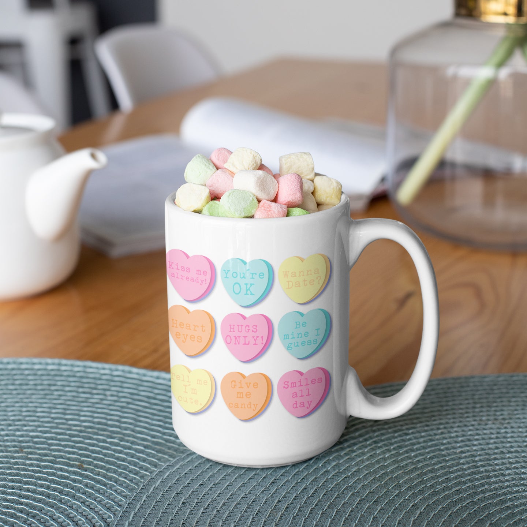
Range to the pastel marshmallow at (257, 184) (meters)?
Around 0.477 m.

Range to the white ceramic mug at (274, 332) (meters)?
Around 0.486 m.

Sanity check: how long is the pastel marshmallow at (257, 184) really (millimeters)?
Around 21 mm.

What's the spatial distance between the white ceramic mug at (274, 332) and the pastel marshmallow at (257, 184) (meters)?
Around 0.071 m.

